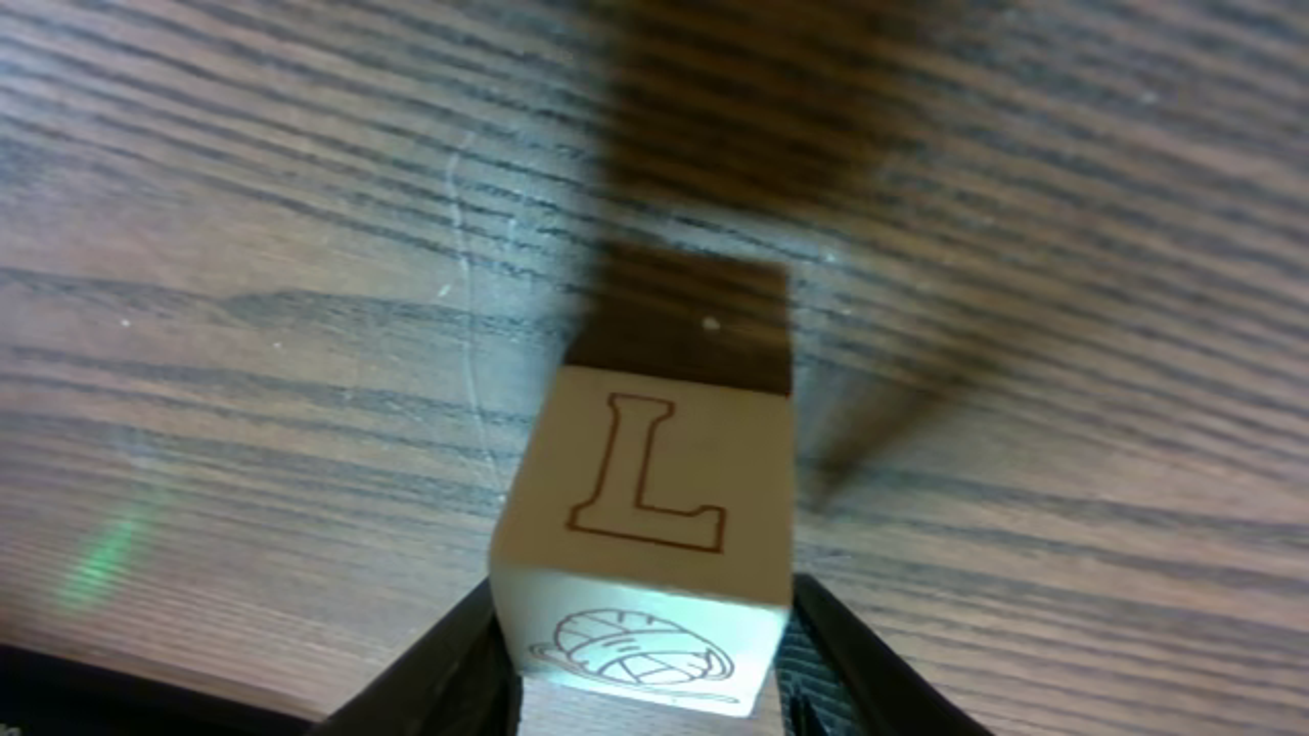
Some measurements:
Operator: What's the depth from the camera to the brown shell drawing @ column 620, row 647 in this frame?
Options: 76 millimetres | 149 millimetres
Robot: 76 millimetres
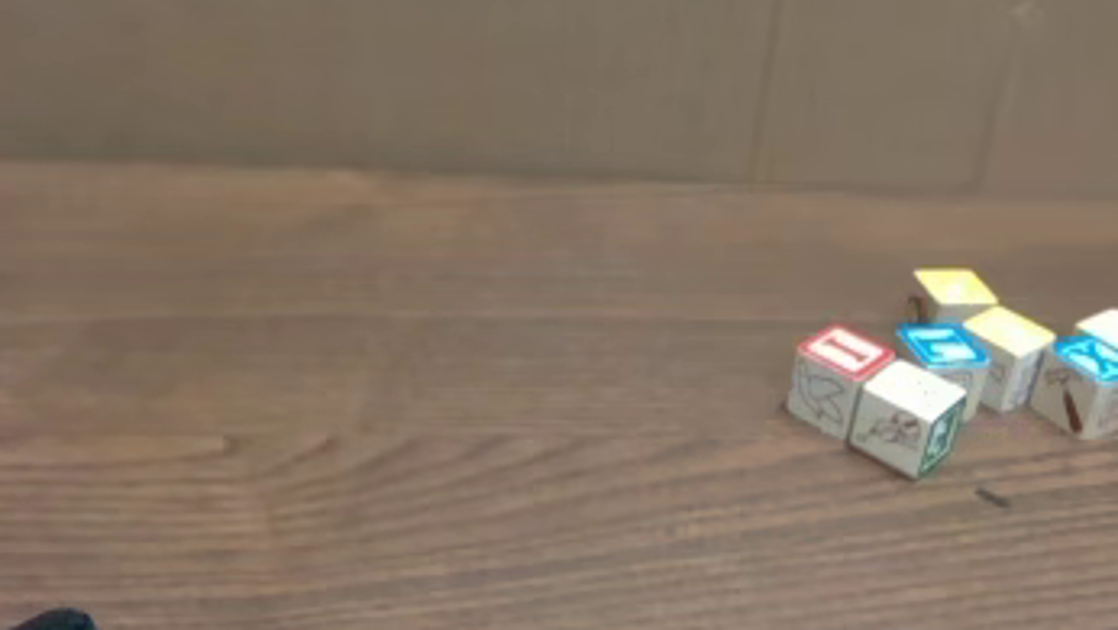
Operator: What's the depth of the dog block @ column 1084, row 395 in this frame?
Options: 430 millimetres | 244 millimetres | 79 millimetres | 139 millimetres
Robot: 430 millimetres
